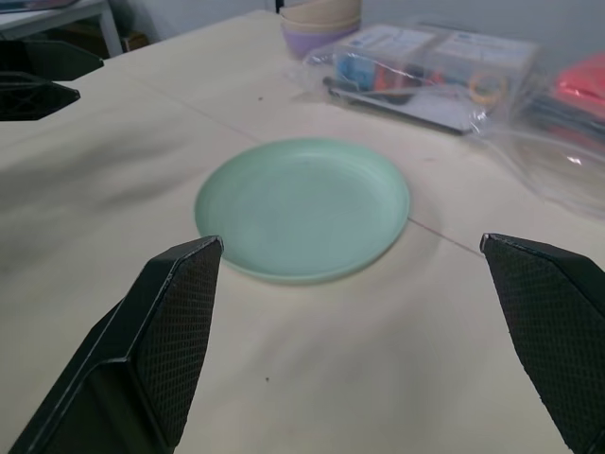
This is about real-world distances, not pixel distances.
1. Please compute the straight-line distance between the spot at (x=295, y=28) and the spot at (x=354, y=216).
around 365 millimeters
2. From the spot at (x=213, y=247), how far is the spot at (x=281, y=202)?
around 289 millimeters
3. Looking at this photo, is the spot at (x=281, y=202) or the spot at (x=213, y=247) farther from where the picture was taken?
the spot at (x=281, y=202)
4. How far away does the spot at (x=332, y=202) sit from the point where this was shot?
around 375 millimeters
5. Where along the depth axis is the spot at (x=113, y=181), counting from the camera?
around 413 millimeters
6. Looking at this photo, what's the depth of the spot at (x=354, y=216)?
around 357 millimeters
7. Is the spot at (x=398, y=166) in front of the spot at (x=295, y=28), as seen from the camera?
yes
8. Not the pixel distance, the real one: how far is the spot at (x=398, y=166) from the spot at (x=113, y=181)?
around 317 millimeters
